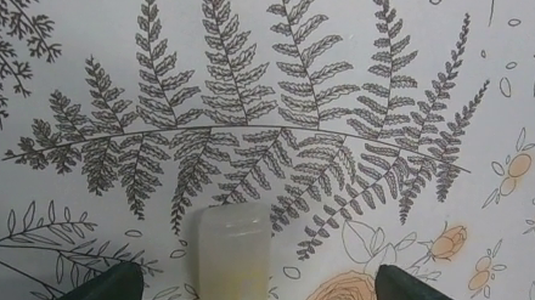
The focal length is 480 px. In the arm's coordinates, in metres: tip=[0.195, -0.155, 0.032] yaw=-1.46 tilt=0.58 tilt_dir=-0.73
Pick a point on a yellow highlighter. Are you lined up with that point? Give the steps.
Yellow highlighter: pixel (235, 232)
Going straight down, the gripper lands at: (254, 271)
Error right in the image ~ -0.005 m
Error up in the image ~ 0.015 m
Image right, in the arm's axes = (cos(yaw), sin(yaw)) = (cos(-1.46), sin(-1.46)) = (0.111, -0.994)
Image up, in the arm's axes = (-sin(yaw), cos(yaw)) = (0.994, 0.111)
Move = error right * image right + error up * image up = -0.005 * (0.111, -0.994) + 0.015 * (0.994, 0.111) = (0.014, 0.007) m
Target = tip + move = (0.195, -0.155) + (0.014, 0.007) = (0.209, -0.148) m
Length of the move = sqrt(0.014**2 + 0.007**2) = 0.016 m
Lined up (within 0.02 m)? 0.016 < 0.02, so yes
